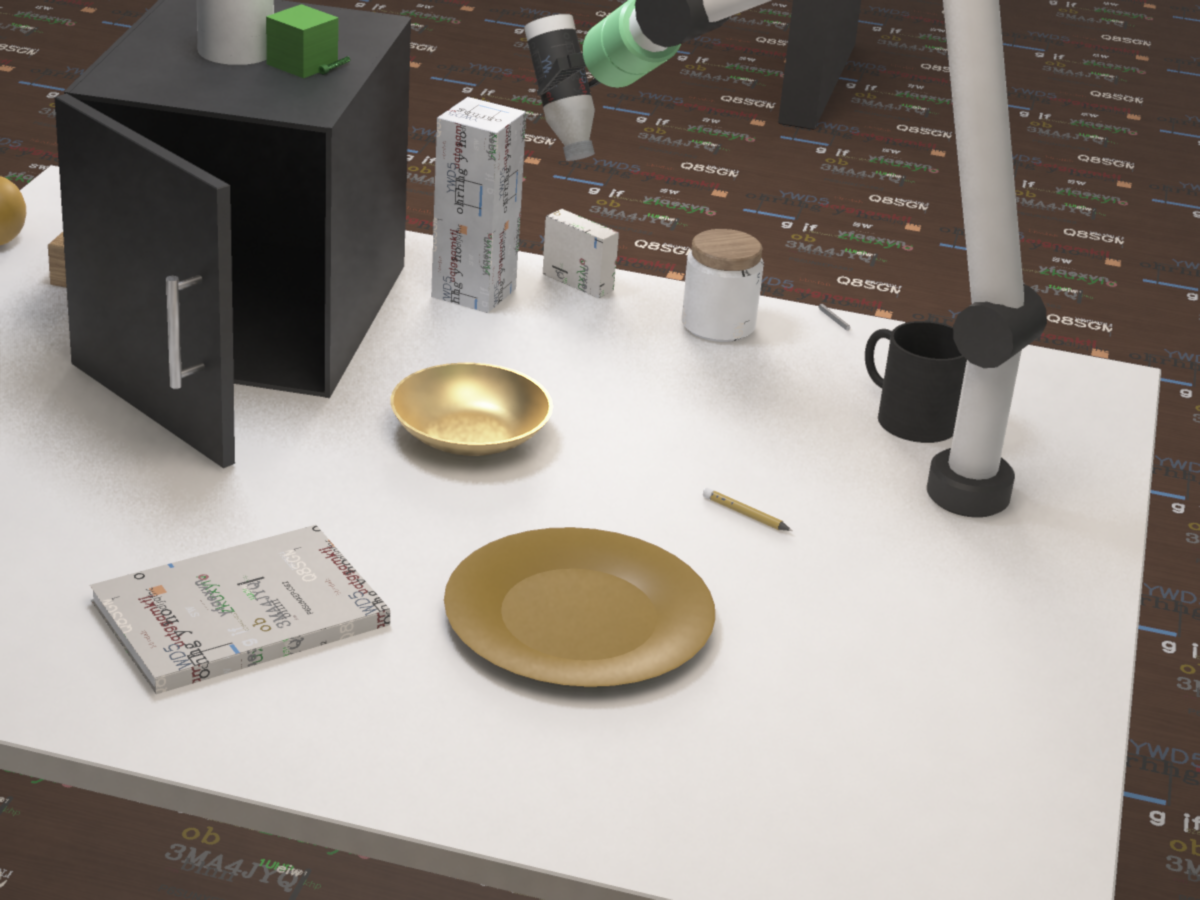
Input: Which one is farther, camera-wise: the pen located at (745, 509) or pixel (1014, 70)? Reply in plain English.
Output: Pixel (1014, 70) is further.
Input: For this image, is the cube located at (301, 40) less than 10 ft away from the camera?
Output: Yes
Input: Out of pixel (449, 712) and the bottle located at (568, 94), which one is the farther away? Reply in plain English.
Output: The bottle located at (568, 94) sits farther back.
Input: For this image, determine the depth of the book located at (237, 607). I need it in feet. Reply in plain English.
Output: Looks like 6.1 ft.
Input: How far away from the viewer does pixel (97, 379) sit, in feet? Reply in plain English.
Output: Depth: 7.1 ft.
Input: farther from camera: pixel (730, 102) than pixel (1085, 789)?
Output: Yes
